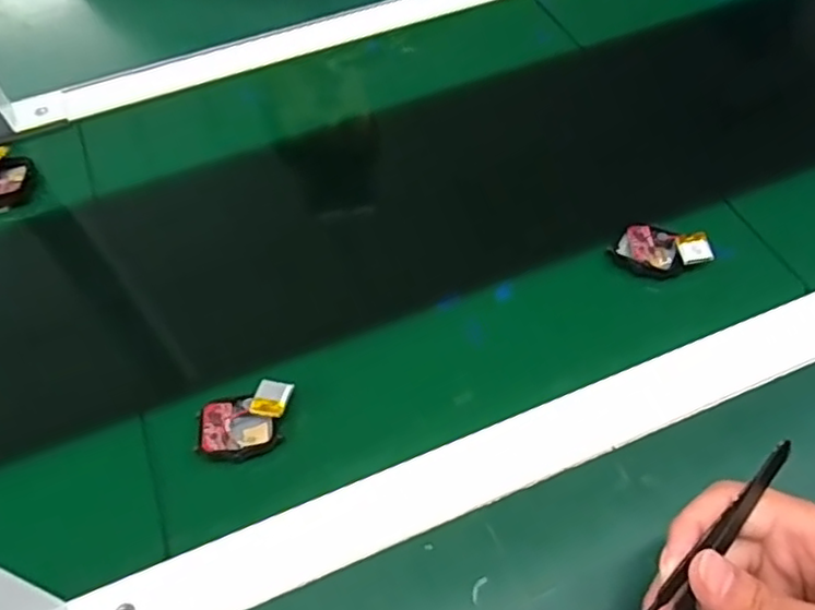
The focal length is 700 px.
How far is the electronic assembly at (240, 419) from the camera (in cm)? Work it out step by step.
Edges: (198, 430), (294, 390)
Real size ≈ 5.9 cm
Apparent size = √((294 - 198)² + (430 - 390)²) = 104 px
Depth = focal length × real size / apparent size = 700 × 5.9 / 104 = 39.7 cm
